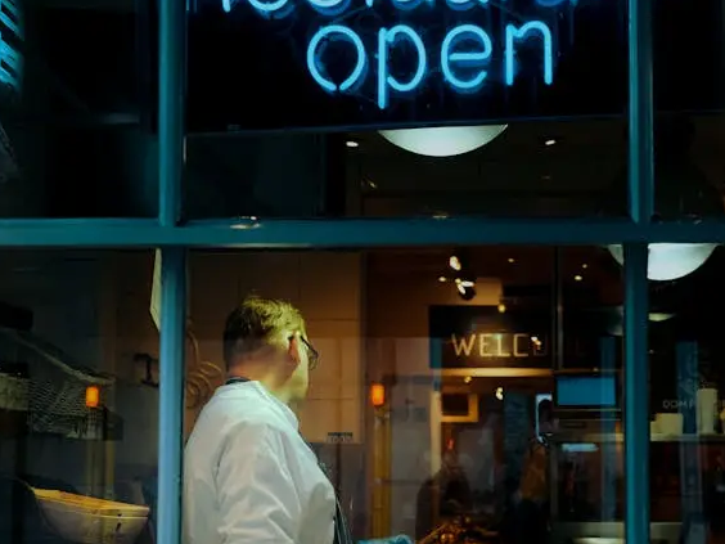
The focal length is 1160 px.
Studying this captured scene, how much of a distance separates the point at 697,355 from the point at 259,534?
144 inches

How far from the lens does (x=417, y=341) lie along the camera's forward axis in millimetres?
6098

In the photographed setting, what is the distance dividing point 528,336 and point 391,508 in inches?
46.1

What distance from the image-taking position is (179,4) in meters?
2.52

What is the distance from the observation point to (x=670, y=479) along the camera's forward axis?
5.65 m

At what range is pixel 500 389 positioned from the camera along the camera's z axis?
6.01 meters

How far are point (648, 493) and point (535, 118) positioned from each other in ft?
2.76

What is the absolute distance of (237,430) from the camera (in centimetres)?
304

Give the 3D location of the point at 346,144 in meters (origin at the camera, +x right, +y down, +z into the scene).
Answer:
(-0.04, -0.29, 2.67)

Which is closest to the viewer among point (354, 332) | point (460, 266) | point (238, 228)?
point (238, 228)

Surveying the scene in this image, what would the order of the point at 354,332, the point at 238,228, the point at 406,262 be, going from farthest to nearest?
the point at 354,332 > the point at 406,262 > the point at 238,228

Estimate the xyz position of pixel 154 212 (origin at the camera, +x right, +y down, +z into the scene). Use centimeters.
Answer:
(-44, -12, 246)

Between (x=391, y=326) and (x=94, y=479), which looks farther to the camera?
(x=391, y=326)

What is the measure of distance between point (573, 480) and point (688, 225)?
12.0 ft

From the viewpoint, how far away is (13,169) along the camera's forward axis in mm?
2898

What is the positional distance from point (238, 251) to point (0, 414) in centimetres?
215

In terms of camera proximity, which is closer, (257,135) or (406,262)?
(257,135)

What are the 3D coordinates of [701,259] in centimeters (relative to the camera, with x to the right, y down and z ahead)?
(97, -4, 329)

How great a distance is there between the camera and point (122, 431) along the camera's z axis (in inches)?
151

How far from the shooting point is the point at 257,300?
3521 mm

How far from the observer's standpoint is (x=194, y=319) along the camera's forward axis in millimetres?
2632

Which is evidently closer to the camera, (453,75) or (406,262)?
(453,75)

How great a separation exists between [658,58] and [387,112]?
59 centimetres
